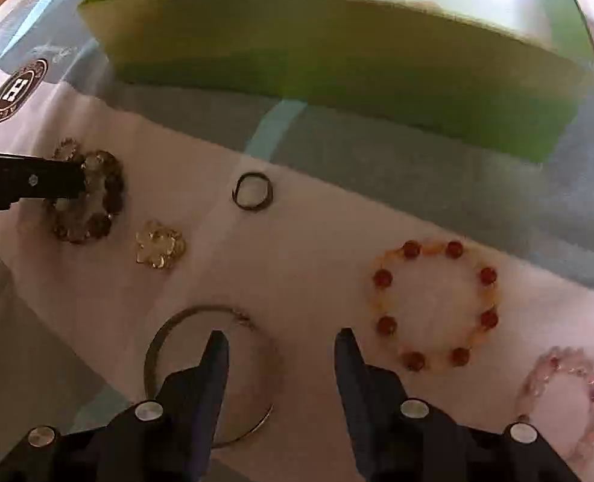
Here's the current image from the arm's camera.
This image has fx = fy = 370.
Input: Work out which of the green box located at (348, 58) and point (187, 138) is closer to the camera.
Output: The green box located at (348, 58).
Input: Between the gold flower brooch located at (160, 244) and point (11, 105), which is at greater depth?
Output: Point (11, 105).
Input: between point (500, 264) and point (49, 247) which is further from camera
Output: Point (49, 247).
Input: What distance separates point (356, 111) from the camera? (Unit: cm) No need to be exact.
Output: Roughly 19 cm.
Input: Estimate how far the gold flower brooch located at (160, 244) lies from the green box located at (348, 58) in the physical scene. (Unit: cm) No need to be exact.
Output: Roughly 12 cm.
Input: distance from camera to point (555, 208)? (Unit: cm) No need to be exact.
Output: Roughly 16 cm.
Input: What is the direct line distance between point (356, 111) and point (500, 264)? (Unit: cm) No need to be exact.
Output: Roughly 11 cm.
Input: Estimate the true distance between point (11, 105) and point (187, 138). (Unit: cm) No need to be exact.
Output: Roughly 22 cm.
